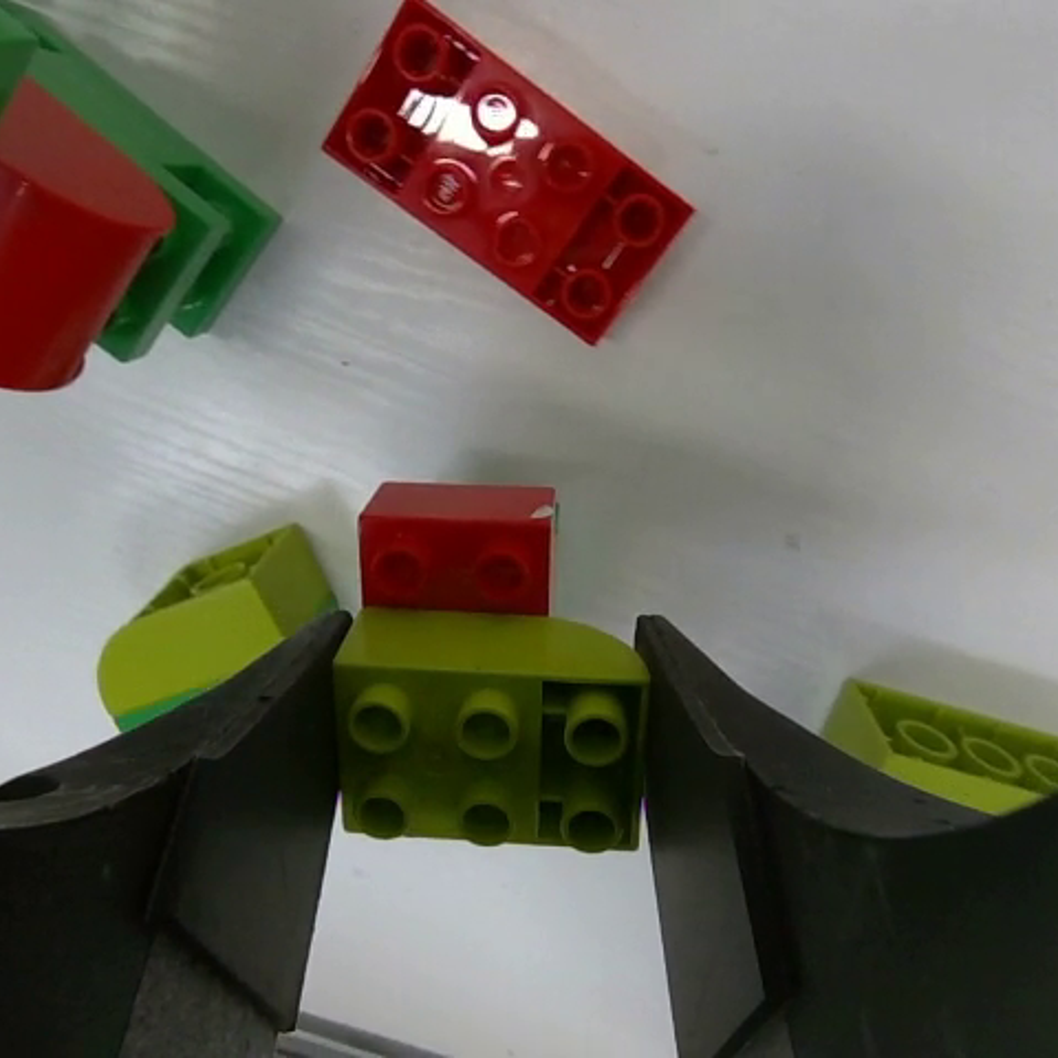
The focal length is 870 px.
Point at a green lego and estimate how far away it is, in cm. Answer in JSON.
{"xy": [490, 728], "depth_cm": 12.8}
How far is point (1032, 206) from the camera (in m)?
0.171
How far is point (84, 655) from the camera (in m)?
0.224
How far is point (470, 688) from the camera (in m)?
0.127
